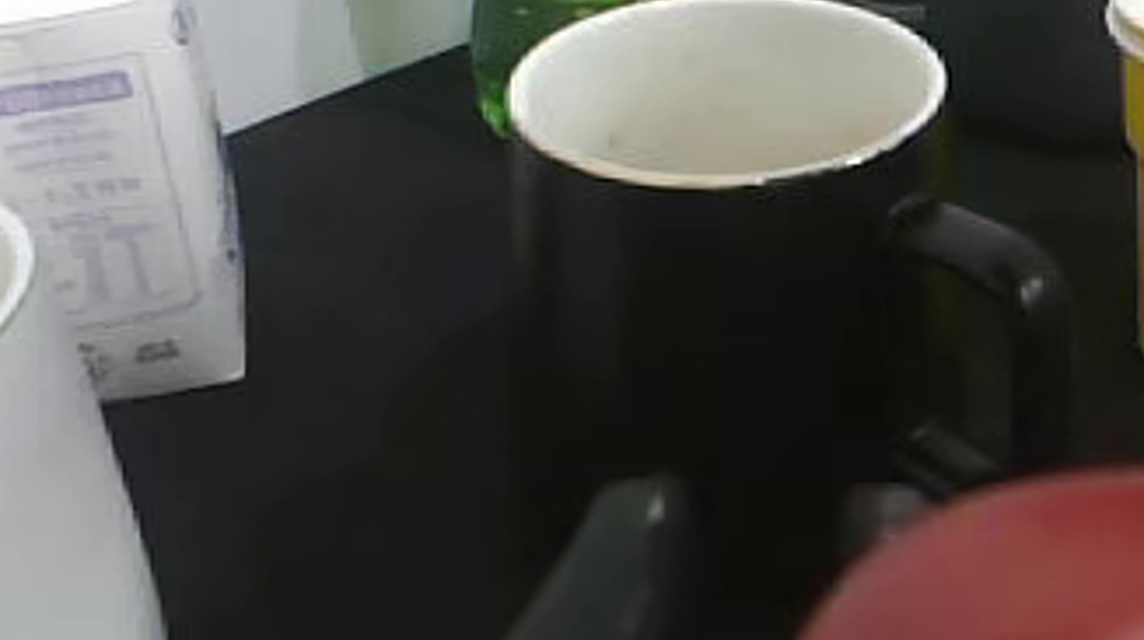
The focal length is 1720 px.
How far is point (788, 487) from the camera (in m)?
0.302
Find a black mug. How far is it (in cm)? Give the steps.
Pixel: (732, 218)
Edge pixels: (520, 293), (1062, 281)
Size in pixels = √((1062 - 520)² + (293 - 281)²) = 542 px
Actual size ≈ 9.6 cm
Depth = focal length · actual size / size in pixels = 1720 · 9.6 / 542 = 30.5 cm
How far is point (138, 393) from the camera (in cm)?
37.3
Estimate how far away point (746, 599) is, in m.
0.309
